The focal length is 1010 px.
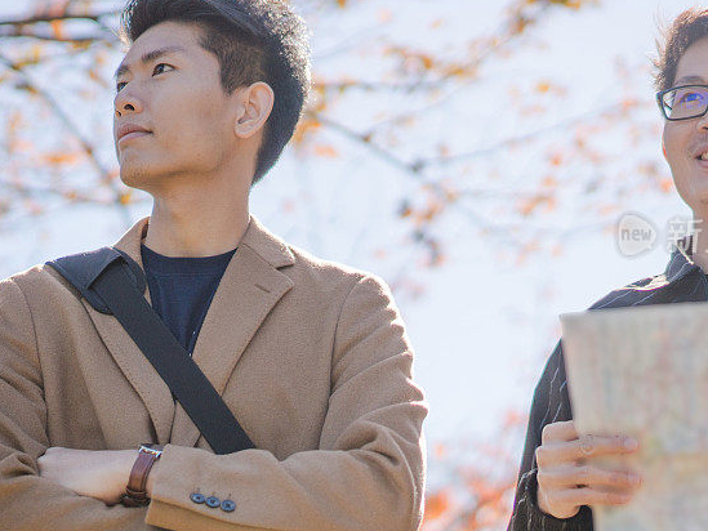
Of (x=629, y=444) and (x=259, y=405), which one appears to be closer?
(x=629, y=444)

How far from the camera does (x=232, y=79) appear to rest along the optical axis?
3047 millimetres

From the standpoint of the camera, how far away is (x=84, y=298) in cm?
274

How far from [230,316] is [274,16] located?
110cm

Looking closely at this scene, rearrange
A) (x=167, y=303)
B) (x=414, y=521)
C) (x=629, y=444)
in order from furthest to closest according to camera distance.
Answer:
(x=167, y=303) → (x=414, y=521) → (x=629, y=444)

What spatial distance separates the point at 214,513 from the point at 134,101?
123 centimetres

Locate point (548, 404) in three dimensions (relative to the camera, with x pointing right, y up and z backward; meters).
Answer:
(0.53, -0.37, -2.73)

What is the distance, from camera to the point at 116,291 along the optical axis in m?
2.73

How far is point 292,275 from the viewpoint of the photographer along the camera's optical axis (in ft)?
9.43

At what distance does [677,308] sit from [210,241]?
5.06ft

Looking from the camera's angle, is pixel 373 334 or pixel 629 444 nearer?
pixel 629 444

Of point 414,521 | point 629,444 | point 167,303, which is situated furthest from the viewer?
point 167,303

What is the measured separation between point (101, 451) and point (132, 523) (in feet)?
0.69

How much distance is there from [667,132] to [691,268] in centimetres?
38

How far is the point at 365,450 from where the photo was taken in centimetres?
236

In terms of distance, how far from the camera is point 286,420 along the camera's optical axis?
2.57 m

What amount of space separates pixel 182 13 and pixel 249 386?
1219 mm

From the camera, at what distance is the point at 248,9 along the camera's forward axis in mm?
3172

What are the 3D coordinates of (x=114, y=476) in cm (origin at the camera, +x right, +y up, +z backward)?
(-55, -48, -235)

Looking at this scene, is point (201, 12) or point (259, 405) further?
point (201, 12)

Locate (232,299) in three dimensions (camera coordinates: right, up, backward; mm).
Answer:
(-324, -91, -2727)

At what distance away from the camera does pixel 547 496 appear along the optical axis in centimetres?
218

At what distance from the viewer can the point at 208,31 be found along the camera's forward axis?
307cm
